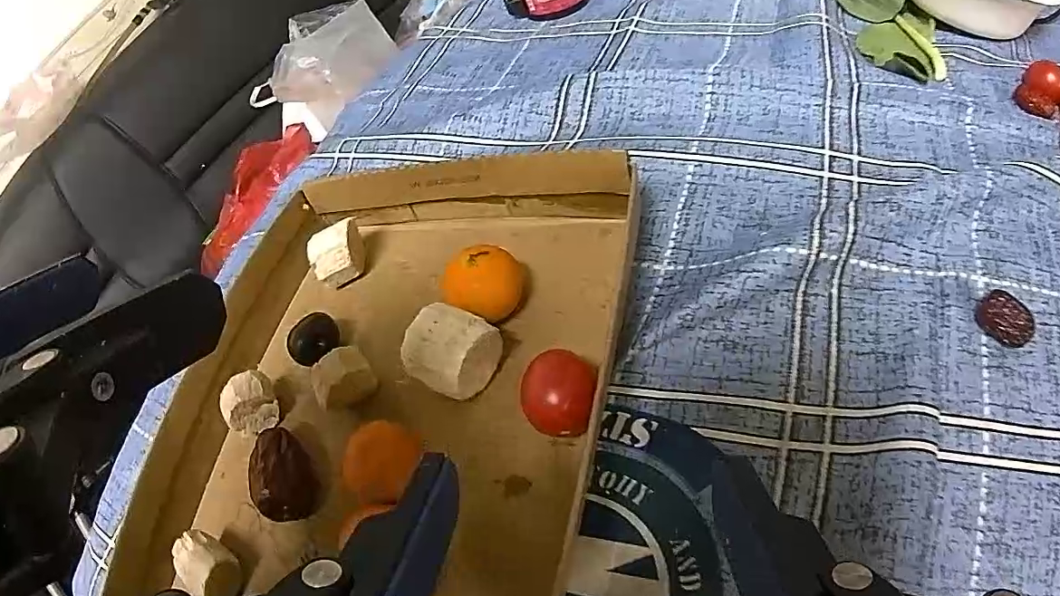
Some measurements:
1. If the red tomato at (557, 388) stays put, which way does the dark round fruit at (316, 334) go to reach it, right or left?
A) left
B) right
B
2. Would the red tomato at (557, 388) be narrow enough to fit between fingers spread 1.3 centimeters apart?
A) Yes
B) No
B
